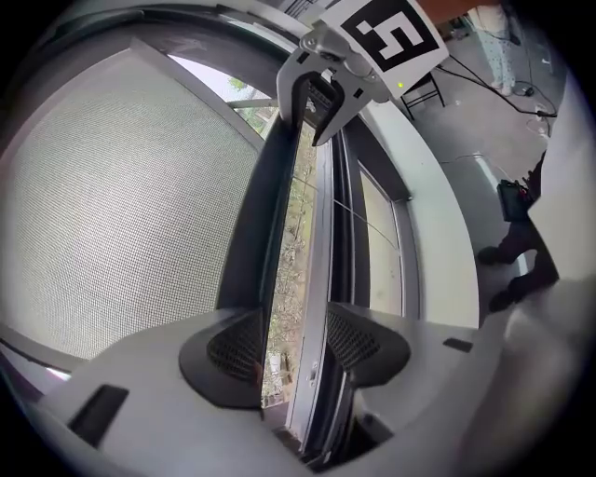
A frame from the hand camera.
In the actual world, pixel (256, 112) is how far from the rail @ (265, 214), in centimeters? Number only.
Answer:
52
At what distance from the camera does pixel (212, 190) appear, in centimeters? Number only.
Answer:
35
